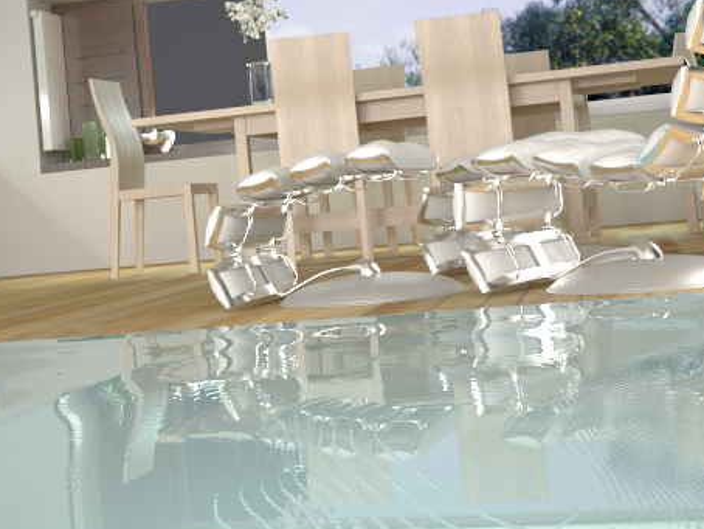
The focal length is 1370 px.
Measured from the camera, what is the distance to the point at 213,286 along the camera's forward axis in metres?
3.85

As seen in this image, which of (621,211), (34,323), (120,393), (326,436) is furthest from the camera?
(621,211)

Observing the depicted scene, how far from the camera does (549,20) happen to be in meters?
8.51

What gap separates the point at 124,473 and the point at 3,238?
7550mm

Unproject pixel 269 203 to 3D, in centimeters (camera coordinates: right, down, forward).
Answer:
(-25, -18, 413)

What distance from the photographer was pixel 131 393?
7.37ft

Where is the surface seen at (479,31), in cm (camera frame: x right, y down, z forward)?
(54, -98, 575)

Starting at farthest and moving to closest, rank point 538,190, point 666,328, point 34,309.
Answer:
point 34,309 → point 538,190 → point 666,328

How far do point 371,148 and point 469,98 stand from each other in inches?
88.1

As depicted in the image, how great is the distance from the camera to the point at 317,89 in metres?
6.00

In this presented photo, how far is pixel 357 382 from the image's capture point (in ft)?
7.04

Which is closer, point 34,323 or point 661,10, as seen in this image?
point 34,323

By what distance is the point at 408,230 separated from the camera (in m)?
8.32

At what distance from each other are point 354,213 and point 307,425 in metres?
5.01

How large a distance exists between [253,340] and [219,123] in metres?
3.75

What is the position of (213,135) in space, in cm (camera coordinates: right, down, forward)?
(-91, -84, 895)

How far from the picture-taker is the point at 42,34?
871 cm

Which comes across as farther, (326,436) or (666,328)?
(666,328)

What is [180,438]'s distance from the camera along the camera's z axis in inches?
69.0

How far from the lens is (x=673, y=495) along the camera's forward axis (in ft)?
4.04

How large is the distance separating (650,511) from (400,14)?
303 inches

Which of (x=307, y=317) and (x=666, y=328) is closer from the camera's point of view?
(x=666, y=328)

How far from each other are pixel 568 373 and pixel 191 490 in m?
0.80
